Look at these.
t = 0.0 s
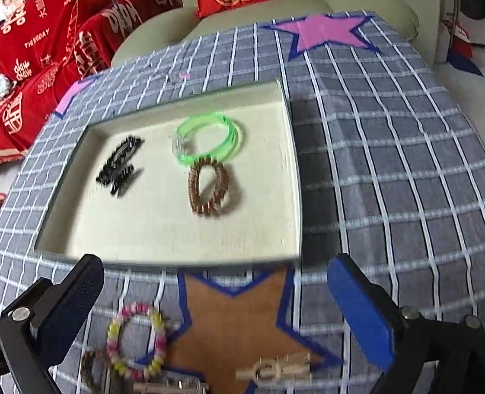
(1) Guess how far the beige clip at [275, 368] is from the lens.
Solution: Approx. 16.3 cm
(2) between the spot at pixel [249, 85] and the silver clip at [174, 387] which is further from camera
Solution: The spot at pixel [249, 85]
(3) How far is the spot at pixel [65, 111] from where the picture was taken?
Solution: Approx. 49.0 cm
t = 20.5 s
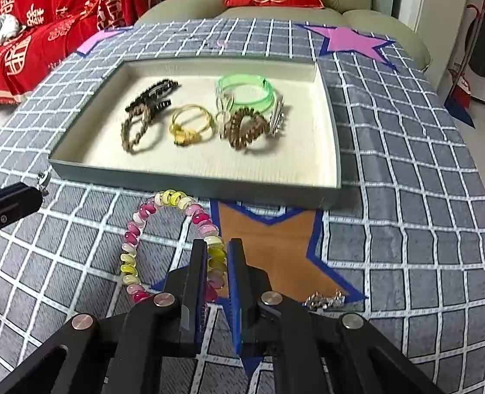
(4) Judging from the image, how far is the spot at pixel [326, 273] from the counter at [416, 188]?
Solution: Approx. 14.7 cm
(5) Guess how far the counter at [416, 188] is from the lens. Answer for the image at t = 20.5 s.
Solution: Approx. 24.7 cm
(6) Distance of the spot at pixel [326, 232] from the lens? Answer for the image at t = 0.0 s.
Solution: Approx. 21.9 cm
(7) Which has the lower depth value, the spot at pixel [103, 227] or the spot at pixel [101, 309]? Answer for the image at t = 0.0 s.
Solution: The spot at pixel [101, 309]
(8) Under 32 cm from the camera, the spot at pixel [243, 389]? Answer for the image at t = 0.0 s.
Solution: Yes
